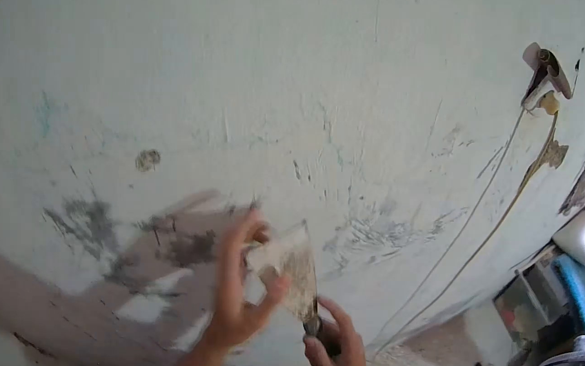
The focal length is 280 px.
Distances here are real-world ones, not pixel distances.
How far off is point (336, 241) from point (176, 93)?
0.296m

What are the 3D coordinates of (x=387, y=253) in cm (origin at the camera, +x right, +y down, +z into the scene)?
(16.7, 12.6, 46.7)

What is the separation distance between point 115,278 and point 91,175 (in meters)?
0.210

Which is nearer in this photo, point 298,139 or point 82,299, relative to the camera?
point 298,139

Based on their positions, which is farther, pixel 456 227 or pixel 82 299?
pixel 456 227

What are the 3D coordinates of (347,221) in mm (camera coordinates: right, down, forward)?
(75, 54, 377)

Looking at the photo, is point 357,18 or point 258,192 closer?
point 357,18

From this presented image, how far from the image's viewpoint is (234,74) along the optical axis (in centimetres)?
21.3

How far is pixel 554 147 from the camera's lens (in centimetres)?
43.0

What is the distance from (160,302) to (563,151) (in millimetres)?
979

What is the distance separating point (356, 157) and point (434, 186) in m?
0.158

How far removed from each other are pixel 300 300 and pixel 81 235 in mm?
291

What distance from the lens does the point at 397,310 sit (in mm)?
752

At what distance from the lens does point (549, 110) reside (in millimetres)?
285

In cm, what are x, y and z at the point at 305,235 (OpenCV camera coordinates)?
(1.4, 5.7, 29.8)

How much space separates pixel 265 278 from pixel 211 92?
7.33 inches

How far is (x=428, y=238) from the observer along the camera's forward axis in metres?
0.476

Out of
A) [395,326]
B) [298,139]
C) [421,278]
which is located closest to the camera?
[298,139]

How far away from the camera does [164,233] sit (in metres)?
0.316

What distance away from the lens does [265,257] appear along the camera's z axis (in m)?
0.274

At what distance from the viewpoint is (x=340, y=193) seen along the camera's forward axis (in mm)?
336

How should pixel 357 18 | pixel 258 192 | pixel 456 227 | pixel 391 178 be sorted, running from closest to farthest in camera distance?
pixel 357 18
pixel 258 192
pixel 391 178
pixel 456 227

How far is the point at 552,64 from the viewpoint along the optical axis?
0.742ft
